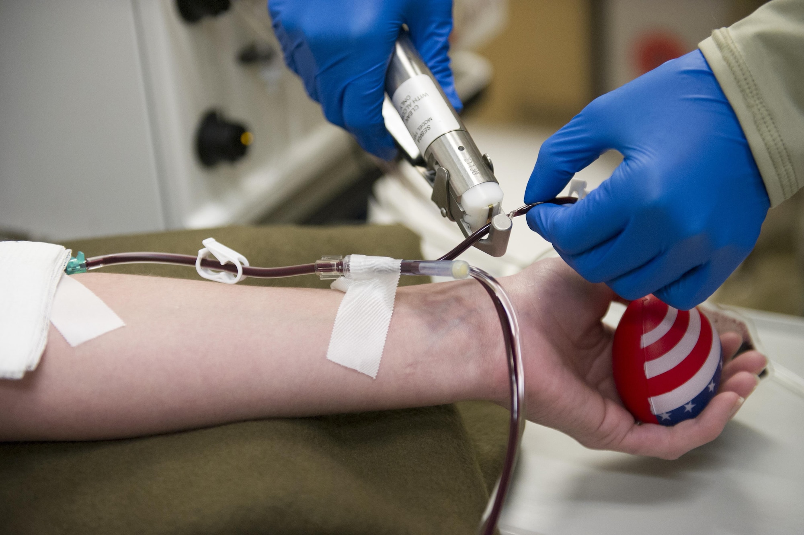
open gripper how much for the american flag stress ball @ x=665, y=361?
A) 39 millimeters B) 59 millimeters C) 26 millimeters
B) 59 millimeters
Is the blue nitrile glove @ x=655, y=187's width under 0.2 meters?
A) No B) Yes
B) Yes
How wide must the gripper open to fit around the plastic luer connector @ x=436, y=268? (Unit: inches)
0.3 inches
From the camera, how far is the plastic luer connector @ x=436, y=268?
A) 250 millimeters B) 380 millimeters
B) 380 millimeters
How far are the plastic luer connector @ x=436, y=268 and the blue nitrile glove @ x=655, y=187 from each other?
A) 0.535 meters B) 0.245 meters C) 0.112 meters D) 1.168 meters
C) 0.112 meters
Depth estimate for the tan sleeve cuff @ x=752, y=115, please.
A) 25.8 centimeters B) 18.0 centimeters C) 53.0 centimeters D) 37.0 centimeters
D) 37.0 centimeters
